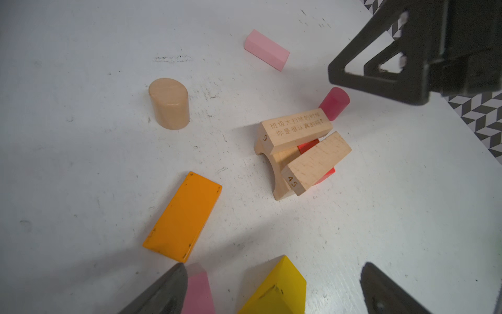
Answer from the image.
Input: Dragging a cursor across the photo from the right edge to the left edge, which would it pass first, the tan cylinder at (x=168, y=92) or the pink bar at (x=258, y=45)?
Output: The pink bar.
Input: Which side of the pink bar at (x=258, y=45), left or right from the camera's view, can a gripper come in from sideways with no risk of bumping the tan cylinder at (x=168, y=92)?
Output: Right.
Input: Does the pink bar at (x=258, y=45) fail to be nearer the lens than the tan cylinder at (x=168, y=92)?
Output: Yes.
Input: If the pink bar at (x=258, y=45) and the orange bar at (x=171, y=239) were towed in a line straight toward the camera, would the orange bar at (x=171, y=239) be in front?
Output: Yes.
